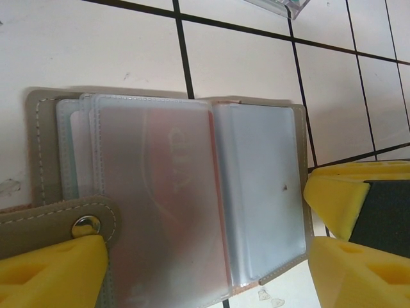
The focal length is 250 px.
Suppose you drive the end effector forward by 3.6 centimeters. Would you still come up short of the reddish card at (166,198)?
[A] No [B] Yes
[A] No
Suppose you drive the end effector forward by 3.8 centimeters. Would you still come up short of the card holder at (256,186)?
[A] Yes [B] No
[A] Yes
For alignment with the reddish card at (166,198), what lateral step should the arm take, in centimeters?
1.7 centimeters left.
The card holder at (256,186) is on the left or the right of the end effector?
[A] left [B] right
[B] right
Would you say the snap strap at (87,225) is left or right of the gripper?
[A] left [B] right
[A] left
